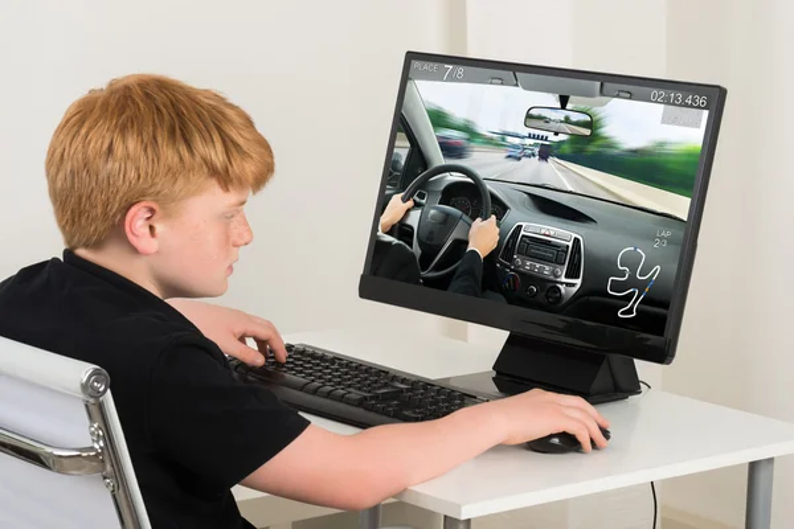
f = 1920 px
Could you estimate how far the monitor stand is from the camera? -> 2.33 m
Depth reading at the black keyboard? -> 2.22 m
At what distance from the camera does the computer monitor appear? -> 2.33 m
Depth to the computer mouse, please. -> 2.07 m
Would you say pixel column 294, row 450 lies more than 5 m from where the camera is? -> No
